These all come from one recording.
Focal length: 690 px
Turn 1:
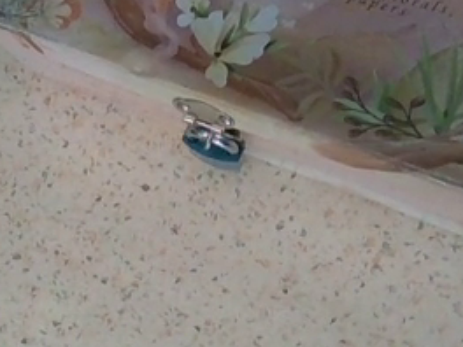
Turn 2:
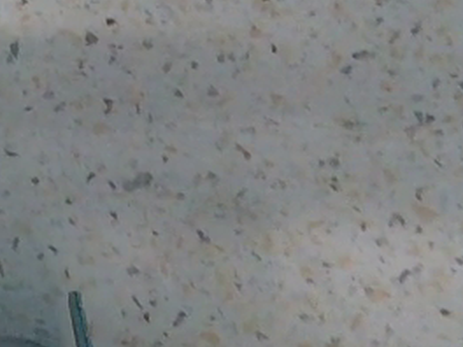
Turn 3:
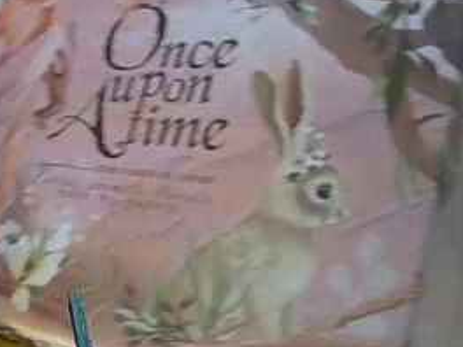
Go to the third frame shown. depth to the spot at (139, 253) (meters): 0.215
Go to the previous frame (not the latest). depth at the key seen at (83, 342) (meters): 0.161
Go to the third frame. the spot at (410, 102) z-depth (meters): 0.194
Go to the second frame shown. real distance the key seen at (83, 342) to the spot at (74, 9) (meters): 0.083
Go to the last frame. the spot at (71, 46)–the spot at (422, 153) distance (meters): 0.138
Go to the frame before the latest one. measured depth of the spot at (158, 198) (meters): 0.167
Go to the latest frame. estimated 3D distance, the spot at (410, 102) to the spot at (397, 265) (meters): 0.044
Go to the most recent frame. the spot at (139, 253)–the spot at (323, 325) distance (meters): 0.062
